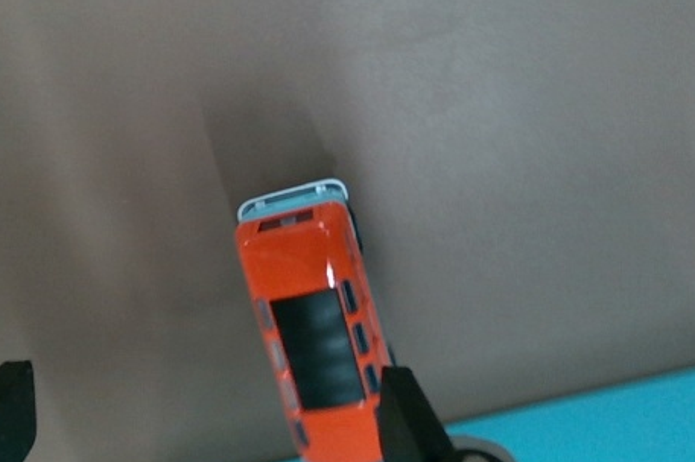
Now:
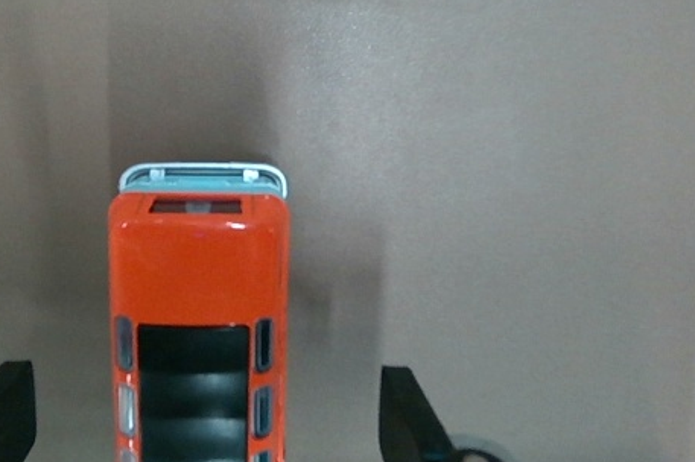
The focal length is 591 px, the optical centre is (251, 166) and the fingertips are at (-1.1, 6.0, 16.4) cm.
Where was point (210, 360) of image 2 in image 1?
[318, 313]
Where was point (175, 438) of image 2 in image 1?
[311, 365]
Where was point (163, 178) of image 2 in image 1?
[264, 206]
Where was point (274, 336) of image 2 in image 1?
[355, 289]
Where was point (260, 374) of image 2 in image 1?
[352, 315]
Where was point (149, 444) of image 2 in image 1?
[296, 373]
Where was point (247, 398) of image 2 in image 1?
[348, 332]
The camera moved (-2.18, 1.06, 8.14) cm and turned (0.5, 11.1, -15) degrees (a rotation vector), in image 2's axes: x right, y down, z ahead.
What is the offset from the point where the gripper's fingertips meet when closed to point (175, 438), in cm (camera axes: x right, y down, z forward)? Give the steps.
Same point in image 1: (311, 365)
Lens distortion: small
Corrected for the turn = (311, 365) rotated by (-0.5, -11.1, 15) degrees = (143, 366)
Disparity in y = 366 - 438 = -72 px
Pixels from centre = 366 - 166 = 200 px
Depth = (focal length · move down - pixels from centre · move ahead) / disparity = (591 · 1.06 - 200 · 8.14) / (-72) = (626.46 - 1628) / (-72) = -1001.54 / (-72) = 13.9 cm
Right of the camera = (x - centre x) · depth / focal length = (175 - 251) · 13.9 / 591 = -1.8 cm
Down from the camera = (y - centre y) · depth / focal length = (438 - 166) · 13.9 / 591 = 6.4 cm
From the fingertips = (right, down, depth) - fingertips = (-1.8, 6.4, 13.9) - (-1.1, 6.0, 16.4) = (-0.7, 0.4, -2.5) cm
Would the fingertips close on that exact spot? maybe
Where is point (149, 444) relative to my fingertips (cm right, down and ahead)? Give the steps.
Same point in image 1: (296, 373)
Lens distortion: small
Corrected for the turn = (296, 373) rotated by (-0.5, -11.1, 15) degrees = (125, 371)
Disparity in y = 371 - 444 = -73 px
Pixels from centre = 371 - 166 = 205 px
Depth = (focal length · move down - pixels from centre · move ahead) / disparity = (591 · 1.06 - 205 · 8.14) / (-73) = (626.46 - 1668.7) / (-73) = -1042.24 / (-73) = 14.3 cm
Right of the camera = (x - centre x) · depth / focal length = (149 - 251) · 14.3 / 591 = -2.5 cm
Down from the camera = (y - centre y) · depth / focal length = (444 - 166) · 14.3 / 591 = 6.7 cm
From the fingertips = (right, down, depth) - fingertips = (-2.5, 6.7, 14.3) - (-1.1, 6.0, 16.4) = (-1.4, 0.7, -2.1) cm
Would the fingertips close on that exact spot? yes
